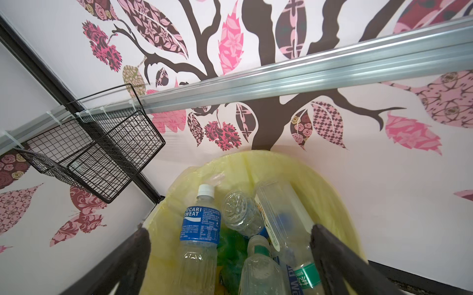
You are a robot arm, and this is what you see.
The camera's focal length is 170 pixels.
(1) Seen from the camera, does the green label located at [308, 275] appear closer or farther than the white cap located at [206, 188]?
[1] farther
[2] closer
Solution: [2] closer
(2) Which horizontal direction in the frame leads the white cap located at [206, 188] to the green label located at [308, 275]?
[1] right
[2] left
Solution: [1] right
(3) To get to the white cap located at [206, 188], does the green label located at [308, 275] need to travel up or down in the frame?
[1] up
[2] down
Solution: [1] up
